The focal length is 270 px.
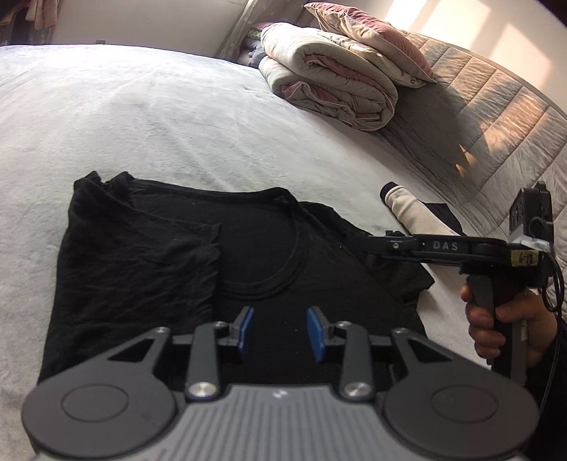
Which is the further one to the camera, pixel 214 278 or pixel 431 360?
pixel 214 278

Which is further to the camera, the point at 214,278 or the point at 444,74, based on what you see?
the point at 444,74

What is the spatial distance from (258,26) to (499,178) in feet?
6.022

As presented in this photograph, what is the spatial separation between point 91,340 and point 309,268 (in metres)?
0.213

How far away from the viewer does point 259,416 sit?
4.8 cm

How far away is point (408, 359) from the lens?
7.1cm

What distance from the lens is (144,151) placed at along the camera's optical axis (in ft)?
0.985

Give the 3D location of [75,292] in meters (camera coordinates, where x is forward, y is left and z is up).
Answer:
(0.144, 0.142, -0.029)

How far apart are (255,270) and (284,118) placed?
20.75 inches

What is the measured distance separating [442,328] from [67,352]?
41.2 cm

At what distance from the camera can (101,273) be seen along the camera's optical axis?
166 mm

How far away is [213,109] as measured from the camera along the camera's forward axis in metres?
0.495

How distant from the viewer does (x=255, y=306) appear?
8.52 inches

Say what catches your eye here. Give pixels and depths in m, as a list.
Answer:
- black T-shirt (149, 255): 0.196 m
- grey bed (142, 117): 0.361 m

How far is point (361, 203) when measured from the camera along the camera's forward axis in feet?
1.501

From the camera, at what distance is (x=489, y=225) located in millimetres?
681

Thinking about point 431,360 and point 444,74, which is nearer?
point 431,360

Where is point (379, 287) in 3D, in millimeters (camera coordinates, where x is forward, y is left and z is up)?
(300, -120, -44)
